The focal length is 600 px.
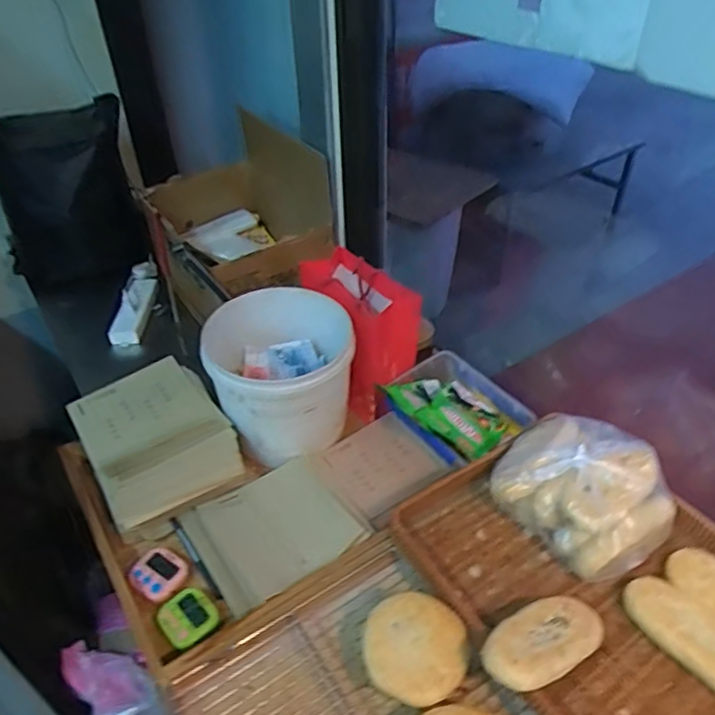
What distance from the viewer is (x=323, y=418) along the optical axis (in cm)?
89.0

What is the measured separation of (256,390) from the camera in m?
0.820

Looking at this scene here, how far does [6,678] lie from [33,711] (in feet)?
0.394

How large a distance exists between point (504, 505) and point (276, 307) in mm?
453

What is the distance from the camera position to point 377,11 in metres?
0.943

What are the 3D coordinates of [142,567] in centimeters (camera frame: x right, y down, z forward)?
(-28.1, 27.4, 78.8)

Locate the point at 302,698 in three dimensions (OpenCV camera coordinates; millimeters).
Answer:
(-58, 361, 639)

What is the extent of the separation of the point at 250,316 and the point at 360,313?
17.9 centimetres

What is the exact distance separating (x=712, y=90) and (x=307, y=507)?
0.674 meters

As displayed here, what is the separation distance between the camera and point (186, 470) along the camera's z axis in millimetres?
840

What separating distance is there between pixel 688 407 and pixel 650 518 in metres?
0.192

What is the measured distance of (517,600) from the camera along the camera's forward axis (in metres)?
0.700

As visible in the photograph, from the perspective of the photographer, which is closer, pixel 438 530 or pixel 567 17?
pixel 567 17

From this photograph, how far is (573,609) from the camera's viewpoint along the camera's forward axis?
2.112 ft

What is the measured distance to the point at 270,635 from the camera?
686mm

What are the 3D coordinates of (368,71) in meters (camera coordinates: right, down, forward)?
(0.020, -0.497, 1.046)

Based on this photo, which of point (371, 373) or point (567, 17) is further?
point (371, 373)

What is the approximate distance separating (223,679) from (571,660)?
0.364 metres

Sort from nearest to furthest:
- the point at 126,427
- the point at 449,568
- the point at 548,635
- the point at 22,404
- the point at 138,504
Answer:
1. the point at 548,635
2. the point at 449,568
3. the point at 138,504
4. the point at 126,427
5. the point at 22,404

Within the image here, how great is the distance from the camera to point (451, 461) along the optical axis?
0.887 metres

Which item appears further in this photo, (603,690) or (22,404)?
(22,404)

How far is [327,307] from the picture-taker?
95.9 centimetres

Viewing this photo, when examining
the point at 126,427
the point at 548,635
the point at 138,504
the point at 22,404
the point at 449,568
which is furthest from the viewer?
the point at 22,404
